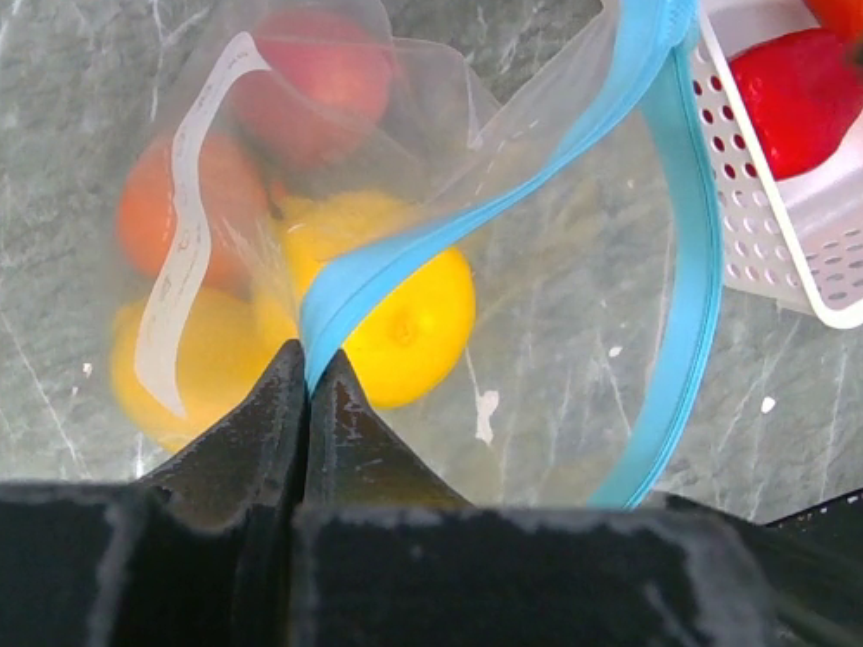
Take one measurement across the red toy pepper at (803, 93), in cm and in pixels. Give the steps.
Physical size ~ 6.3 cm
Edges: (781, 37), (829, 156)
Apparent size = sqrt((829 - 781)**2 + (156 - 37)**2) = 128 px
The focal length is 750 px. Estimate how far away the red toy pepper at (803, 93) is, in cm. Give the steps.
Depth = focal length * physical size / apparent size = 750 * 6.3 / 128 = 36.9 cm
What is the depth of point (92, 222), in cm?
37.1
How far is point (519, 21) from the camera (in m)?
0.399
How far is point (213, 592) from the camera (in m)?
0.047
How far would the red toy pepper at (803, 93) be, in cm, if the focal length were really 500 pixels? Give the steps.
Depth = focal length * physical size / apparent size = 500 * 6.3 / 128 = 24.6 cm
